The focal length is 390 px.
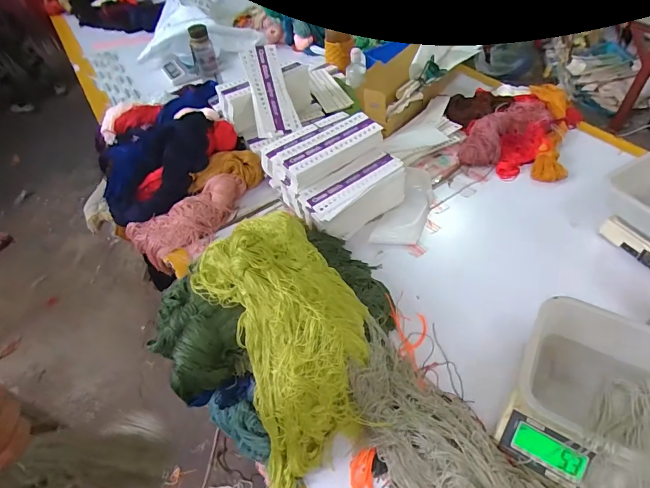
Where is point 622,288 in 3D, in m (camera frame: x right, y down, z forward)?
(0.590, 0.088, 0.767)

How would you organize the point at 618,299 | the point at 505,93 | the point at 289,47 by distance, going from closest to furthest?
1. the point at 618,299
2. the point at 505,93
3. the point at 289,47

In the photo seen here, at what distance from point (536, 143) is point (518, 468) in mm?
832

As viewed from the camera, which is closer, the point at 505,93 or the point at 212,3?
the point at 505,93

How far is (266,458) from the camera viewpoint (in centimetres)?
61.6

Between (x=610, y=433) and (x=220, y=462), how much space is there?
104.2 centimetres

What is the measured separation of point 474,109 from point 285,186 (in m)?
0.62

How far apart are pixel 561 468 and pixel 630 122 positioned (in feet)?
7.58

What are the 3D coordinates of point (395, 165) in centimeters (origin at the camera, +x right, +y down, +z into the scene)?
(16.6, -18.3, 90.8)

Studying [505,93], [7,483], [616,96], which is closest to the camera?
[7,483]

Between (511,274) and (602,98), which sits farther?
(602,98)

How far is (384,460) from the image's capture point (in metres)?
0.61

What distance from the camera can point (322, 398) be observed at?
0.59 meters

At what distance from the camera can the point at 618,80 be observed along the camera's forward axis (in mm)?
2124

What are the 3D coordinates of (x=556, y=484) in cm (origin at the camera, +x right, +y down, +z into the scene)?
(33.0, 34.2, 55.2)

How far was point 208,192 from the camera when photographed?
0.95 meters

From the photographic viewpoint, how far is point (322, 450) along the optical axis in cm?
63.2

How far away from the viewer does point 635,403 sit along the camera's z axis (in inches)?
22.32

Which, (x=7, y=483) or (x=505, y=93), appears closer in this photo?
(x=7, y=483)

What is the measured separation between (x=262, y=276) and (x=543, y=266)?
59.1 cm

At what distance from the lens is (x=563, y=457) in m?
0.56

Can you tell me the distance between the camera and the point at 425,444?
58.5cm

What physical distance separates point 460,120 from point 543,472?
0.91m
